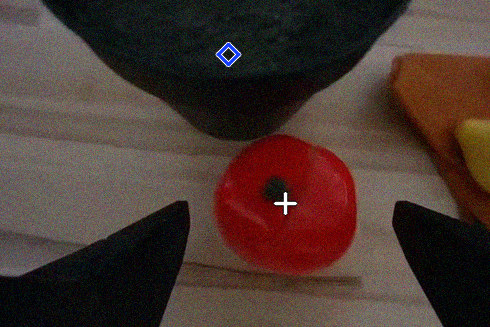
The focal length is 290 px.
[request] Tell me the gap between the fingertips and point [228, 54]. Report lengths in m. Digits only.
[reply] 0.061
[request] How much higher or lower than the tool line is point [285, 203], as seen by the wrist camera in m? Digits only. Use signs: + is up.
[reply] 0.006
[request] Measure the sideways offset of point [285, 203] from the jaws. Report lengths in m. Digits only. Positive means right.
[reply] -0.003
